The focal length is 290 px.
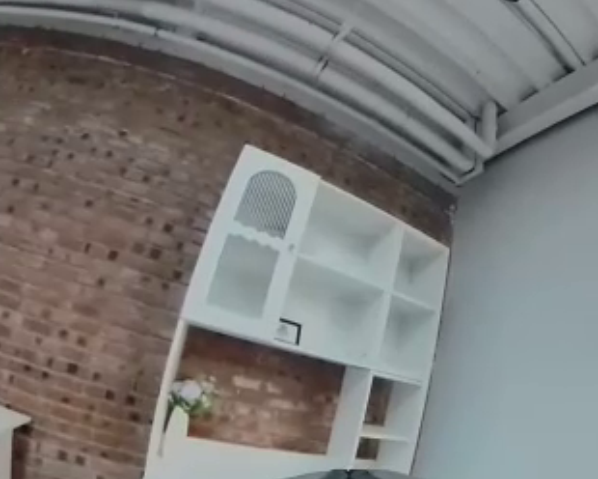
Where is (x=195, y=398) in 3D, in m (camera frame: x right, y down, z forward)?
(-0.369, 0.515, 0.874)

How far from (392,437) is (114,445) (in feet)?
3.596

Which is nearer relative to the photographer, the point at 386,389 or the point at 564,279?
the point at 564,279

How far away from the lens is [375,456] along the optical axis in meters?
1.053

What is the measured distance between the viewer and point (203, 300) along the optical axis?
855mm

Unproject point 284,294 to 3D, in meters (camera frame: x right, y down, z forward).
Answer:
(-0.049, 0.175, 0.939)

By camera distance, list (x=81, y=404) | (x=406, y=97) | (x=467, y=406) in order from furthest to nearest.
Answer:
(x=406, y=97) → (x=467, y=406) → (x=81, y=404)

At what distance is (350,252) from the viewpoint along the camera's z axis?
135.2cm

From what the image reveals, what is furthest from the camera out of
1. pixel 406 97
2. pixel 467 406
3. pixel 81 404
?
pixel 406 97

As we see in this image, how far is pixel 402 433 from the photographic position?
0.968 meters

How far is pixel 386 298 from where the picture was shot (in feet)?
3.523

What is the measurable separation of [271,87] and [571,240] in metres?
1.634

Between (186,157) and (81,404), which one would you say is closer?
(81,404)

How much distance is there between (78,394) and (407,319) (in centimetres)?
144.3

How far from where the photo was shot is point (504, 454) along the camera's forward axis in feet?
2.562

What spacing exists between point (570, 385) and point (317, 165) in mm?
1503

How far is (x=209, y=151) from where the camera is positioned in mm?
1371

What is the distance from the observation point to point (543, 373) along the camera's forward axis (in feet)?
2.702

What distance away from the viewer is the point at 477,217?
157.1cm

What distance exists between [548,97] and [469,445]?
6.010 ft

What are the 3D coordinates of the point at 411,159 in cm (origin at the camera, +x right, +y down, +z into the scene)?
(66.5, -51.2, 173.8)

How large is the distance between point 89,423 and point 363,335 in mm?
1138

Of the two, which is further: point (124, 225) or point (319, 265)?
point (124, 225)
